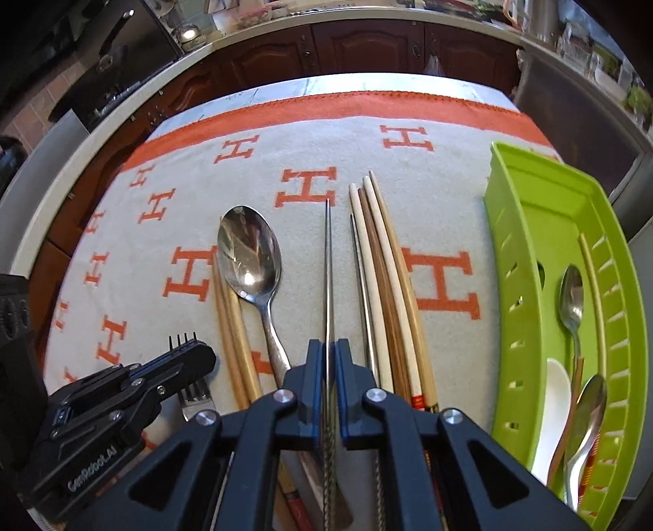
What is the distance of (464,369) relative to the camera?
0.374 ft

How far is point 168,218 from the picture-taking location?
20.2cm

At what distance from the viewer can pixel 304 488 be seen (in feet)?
0.324

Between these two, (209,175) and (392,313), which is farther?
(209,175)

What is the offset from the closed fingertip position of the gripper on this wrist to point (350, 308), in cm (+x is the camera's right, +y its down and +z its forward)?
(1.2, -2.2, 1.0)

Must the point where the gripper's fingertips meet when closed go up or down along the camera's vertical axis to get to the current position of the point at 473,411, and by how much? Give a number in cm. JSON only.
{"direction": "down", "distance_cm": 3.2}

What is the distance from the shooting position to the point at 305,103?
0.835ft

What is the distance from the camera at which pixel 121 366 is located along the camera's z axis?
11.9 cm

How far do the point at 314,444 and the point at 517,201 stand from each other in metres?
0.143

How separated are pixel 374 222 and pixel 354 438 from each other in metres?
0.128

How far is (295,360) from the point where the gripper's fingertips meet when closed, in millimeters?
19

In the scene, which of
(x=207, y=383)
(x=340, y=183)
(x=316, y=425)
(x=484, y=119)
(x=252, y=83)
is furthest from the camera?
(x=252, y=83)

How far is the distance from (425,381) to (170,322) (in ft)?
0.555

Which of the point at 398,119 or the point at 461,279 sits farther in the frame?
the point at 398,119

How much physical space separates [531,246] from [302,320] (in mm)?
128

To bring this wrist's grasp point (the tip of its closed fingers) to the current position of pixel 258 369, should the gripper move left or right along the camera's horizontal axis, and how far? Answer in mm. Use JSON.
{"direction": "left", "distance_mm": 40}

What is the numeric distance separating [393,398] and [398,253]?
0.295 feet

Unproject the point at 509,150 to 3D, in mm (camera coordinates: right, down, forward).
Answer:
(125, -91, 119)

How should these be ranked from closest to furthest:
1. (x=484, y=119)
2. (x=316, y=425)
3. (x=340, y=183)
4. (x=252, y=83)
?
(x=316, y=425)
(x=340, y=183)
(x=484, y=119)
(x=252, y=83)

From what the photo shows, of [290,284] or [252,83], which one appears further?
[252,83]

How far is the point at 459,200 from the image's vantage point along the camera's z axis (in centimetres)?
15.9

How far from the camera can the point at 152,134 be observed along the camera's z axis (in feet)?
1.148

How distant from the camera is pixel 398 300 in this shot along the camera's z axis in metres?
0.131

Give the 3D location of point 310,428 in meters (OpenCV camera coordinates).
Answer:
(-0.005, 0.045, 0.067)

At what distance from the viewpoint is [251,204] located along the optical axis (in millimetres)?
187

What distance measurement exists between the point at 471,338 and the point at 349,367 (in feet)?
0.249

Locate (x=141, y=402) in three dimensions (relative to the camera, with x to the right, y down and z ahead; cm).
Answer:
(-8.3, 5.4, 7.9)
